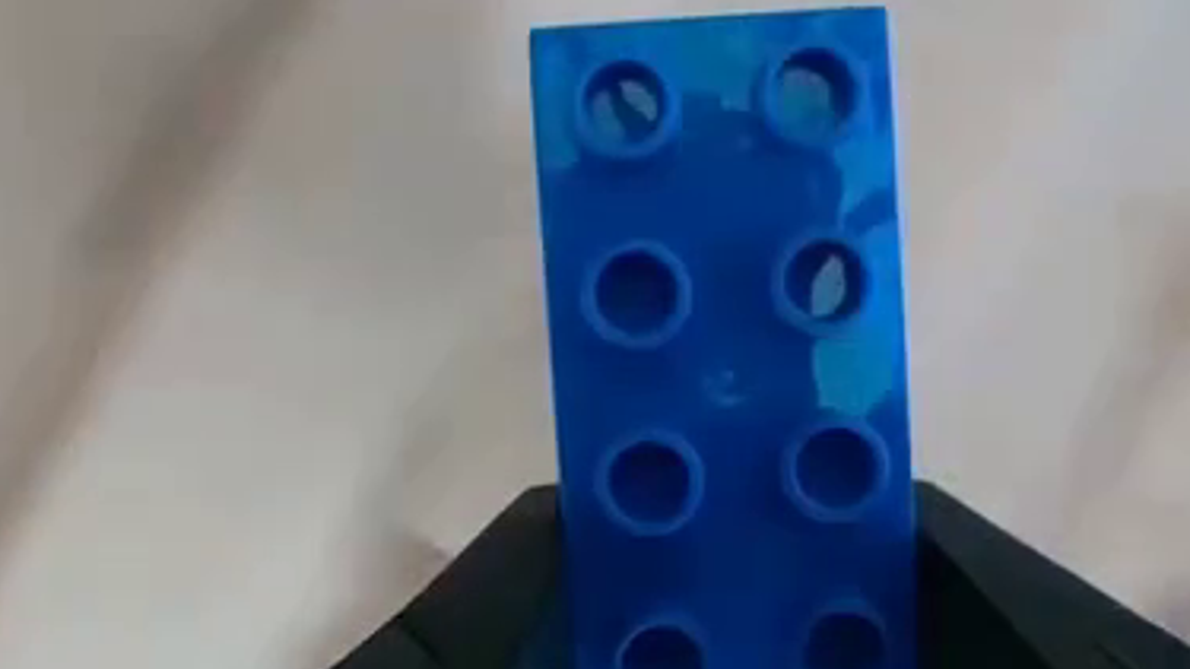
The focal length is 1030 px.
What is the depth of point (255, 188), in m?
0.13
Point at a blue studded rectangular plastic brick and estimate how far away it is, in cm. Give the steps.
Location: (715, 118)
Opposite edges: (556, 381), (902, 360)
Span in the image = √((902 − 556)² + (381 − 360)²) = 347 px
Real span ≈ 3.0 cm
Distance = focal length × real span ÷ span in the image = 1030 × 3.0 ÷ 347 = 8.9 cm
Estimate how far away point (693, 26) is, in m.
0.09
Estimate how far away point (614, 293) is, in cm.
9.1
